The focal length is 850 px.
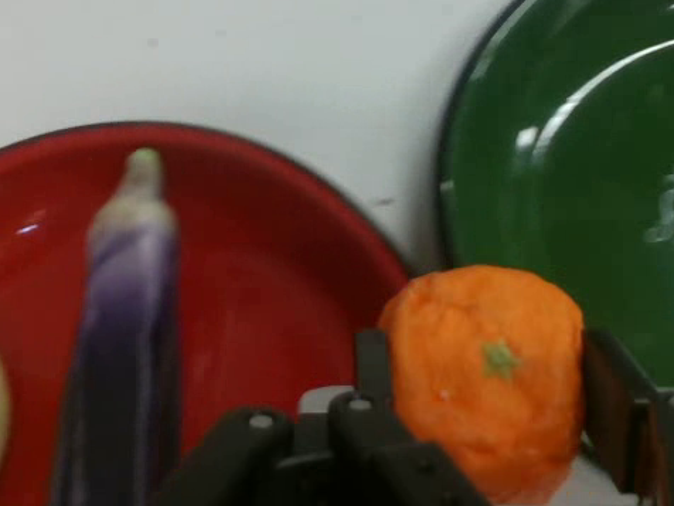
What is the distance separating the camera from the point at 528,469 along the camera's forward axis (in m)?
0.162

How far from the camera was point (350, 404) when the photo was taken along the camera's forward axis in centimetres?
13.7

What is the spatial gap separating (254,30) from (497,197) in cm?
13.3

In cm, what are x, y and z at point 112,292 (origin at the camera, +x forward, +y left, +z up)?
(28.0, 7.3, -1.3)

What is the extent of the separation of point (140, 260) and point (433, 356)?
141 millimetres

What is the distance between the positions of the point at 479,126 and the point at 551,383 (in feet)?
0.481

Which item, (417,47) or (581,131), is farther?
(417,47)

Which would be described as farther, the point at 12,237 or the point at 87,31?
the point at 87,31

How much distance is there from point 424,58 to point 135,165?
12.3 centimetres

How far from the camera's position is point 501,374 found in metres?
0.167

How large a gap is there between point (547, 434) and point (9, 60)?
11.84 inches

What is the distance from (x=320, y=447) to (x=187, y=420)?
169 millimetres

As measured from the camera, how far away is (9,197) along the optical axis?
0.314 metres

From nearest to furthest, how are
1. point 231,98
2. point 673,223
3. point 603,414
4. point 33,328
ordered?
1. point 603,414
2. point 673,223
3. point 33,328
4. point 231,98

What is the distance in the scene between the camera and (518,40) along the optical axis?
30.4cm

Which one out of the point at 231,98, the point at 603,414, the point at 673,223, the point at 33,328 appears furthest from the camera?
the point at 231,98

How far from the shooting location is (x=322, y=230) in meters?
0.293

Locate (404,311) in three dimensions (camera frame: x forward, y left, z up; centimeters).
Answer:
(17.9, -1.4, -1.2)

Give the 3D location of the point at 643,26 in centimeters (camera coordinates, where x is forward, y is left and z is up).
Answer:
(32.0, -11.5, 8.5)

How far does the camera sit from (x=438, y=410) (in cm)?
16.4

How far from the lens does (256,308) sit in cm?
30.8

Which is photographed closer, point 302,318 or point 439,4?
point 302,318

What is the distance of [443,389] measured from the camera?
0.546 ft
